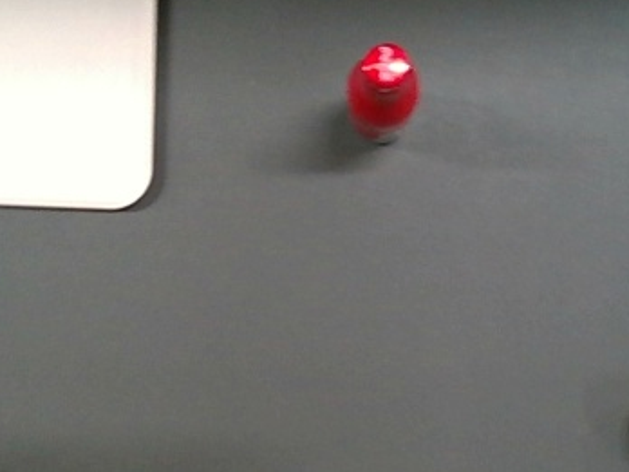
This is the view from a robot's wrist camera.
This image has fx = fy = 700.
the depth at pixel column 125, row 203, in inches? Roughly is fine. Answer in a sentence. The depth of pixel column 125, row 203 is 25 inches.
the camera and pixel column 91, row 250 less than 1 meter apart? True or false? True.
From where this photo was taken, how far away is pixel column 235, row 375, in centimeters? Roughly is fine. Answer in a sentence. From where the picture was taken, pixel column 235, row 375 is about 62 centimeters away.
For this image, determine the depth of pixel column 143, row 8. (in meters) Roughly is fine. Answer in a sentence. The distance between the lens and pixel column 143, row 8 is 0.62 meters.
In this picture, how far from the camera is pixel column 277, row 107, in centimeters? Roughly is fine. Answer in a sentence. From the viewpoint of this photo, pixel column 277, row 107 is 62 centimeters away.
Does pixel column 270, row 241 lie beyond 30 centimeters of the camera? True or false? True.
